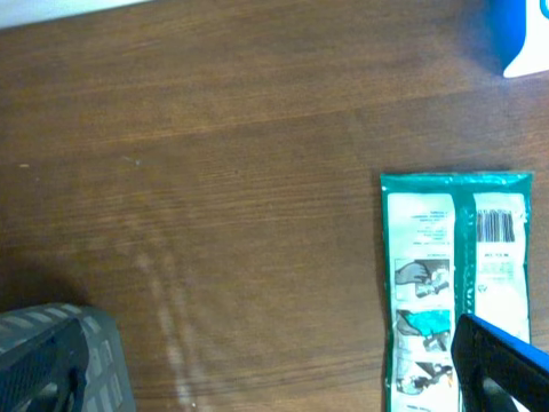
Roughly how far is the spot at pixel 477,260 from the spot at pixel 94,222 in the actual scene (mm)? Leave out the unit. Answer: 384
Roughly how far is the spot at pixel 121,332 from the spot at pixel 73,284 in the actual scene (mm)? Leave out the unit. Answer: 72
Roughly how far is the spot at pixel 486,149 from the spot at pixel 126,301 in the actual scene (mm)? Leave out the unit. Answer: 396
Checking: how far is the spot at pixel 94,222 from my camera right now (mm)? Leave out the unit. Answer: 390
